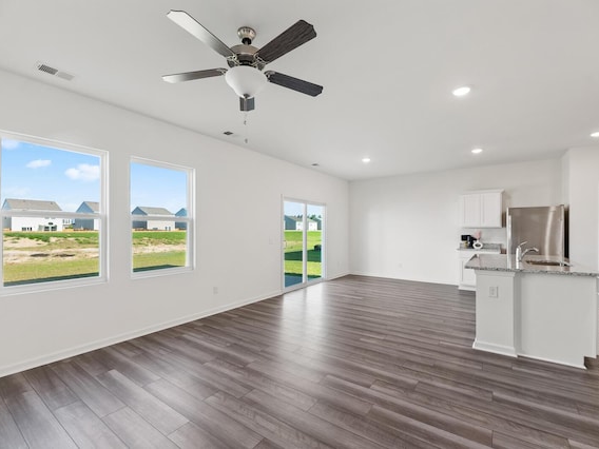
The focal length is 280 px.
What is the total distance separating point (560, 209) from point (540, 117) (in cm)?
267

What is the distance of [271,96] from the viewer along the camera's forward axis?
3.27 m

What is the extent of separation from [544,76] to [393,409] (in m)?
3.41

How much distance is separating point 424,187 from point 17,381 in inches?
321

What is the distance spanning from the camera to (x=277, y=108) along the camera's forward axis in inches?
141

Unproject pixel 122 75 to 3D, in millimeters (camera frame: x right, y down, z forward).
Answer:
(-1782, -1503, 2822)

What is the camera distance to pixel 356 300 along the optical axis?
220 inches

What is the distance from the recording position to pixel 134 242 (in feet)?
12.5

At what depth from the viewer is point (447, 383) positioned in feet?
8.61

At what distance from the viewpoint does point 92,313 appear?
329cm

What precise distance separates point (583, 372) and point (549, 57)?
3.00 metres

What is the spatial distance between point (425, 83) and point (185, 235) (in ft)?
12.6

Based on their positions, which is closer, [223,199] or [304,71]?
[304,71]

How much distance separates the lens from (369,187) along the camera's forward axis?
854 centimetres

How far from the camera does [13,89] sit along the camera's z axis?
2781 mm

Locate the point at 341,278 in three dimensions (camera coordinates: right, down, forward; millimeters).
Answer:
(1163, 1531, 8033)

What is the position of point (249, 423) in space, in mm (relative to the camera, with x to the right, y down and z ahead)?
(-368, 1450, 2064)

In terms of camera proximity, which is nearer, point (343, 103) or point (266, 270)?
point (343, 103)

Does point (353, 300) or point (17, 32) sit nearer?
point (17, 32)

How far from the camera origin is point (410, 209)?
7.83 meters

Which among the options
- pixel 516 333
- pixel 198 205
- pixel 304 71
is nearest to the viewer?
pixel 304 71

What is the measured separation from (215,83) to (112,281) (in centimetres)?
268

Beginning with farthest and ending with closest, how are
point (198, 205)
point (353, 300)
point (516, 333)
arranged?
point (353, 300), point (198, 205), point (516, 333)
